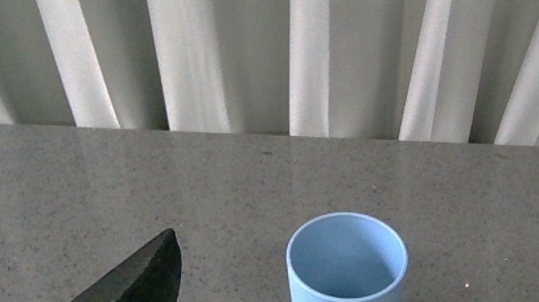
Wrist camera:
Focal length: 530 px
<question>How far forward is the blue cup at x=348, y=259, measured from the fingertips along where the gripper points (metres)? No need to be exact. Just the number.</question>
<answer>0.21</answer>
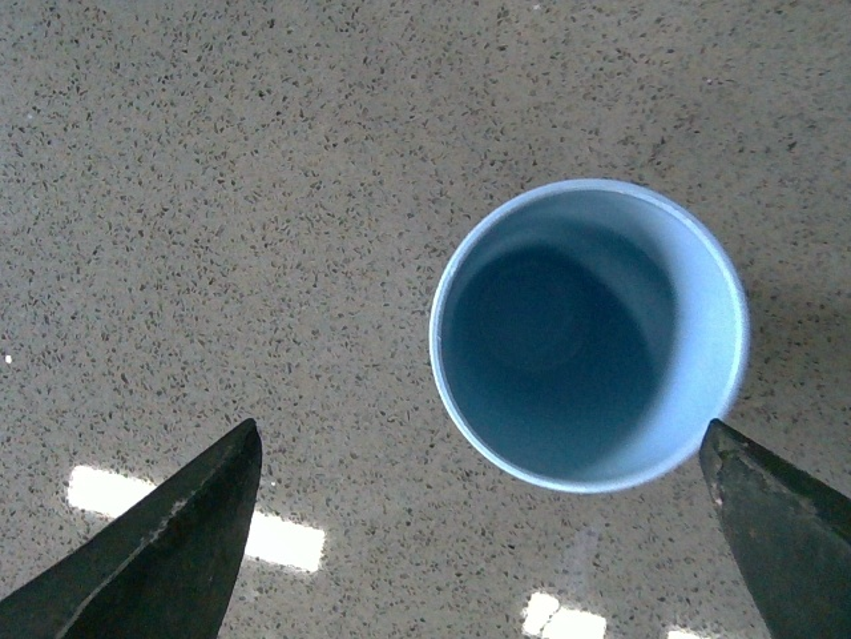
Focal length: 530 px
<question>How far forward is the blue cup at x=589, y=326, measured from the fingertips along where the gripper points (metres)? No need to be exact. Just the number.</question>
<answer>0.12</answer>
